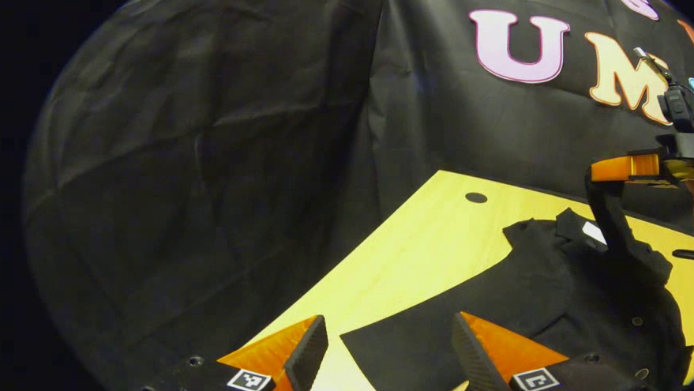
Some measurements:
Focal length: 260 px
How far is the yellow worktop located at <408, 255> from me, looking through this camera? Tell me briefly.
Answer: It's 0.336 metres away.
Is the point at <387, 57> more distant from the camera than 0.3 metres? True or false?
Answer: True
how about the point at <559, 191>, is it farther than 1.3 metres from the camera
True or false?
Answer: False
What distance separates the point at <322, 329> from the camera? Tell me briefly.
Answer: Somewhere near 0.125 metres.
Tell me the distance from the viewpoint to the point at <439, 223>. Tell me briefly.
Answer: 0.399 metres from the camera.
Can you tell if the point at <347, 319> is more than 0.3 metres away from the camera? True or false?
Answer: False
